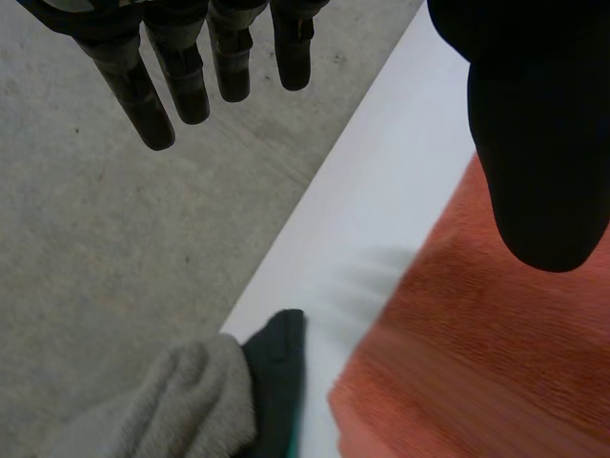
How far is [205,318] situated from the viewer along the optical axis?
57.6 cm

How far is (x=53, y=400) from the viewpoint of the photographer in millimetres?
504

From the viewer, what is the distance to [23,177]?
481 millimetres

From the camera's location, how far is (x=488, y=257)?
217 millimetres

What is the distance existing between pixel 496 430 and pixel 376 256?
17.4 centimetres

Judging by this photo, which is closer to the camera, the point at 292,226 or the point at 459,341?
the point at 459,341

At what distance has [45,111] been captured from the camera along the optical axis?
487 millimetres

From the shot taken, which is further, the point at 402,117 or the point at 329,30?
the point at 329,30

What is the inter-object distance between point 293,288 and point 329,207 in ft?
0.392

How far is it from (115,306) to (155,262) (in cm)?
8.1

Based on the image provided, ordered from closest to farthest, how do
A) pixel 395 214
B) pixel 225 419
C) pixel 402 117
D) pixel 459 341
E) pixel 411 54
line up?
pixel 459 341
pixel 225 419
pixel 395 214
pixel 402 117
pixel 411 54

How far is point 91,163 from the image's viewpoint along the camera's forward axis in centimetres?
51.0

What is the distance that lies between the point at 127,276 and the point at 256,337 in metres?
0.290

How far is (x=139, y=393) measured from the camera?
24.8 centimetres

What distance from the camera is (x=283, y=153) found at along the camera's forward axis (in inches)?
24.14

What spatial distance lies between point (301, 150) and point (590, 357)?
1.728 ft

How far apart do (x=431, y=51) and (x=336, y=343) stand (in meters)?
0.419

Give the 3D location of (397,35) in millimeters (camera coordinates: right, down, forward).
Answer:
(170, -363, 687)

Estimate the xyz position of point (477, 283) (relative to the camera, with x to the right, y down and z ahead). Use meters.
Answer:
(0.098, 0.029, 0.213)

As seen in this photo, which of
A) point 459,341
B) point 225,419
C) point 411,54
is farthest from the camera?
point 411,54

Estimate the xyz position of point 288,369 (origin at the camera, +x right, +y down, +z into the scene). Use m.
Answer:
(-0.014, 0.108, 0.293)

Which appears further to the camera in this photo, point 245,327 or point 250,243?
point 250,243

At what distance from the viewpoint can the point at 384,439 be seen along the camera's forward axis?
0.204 m
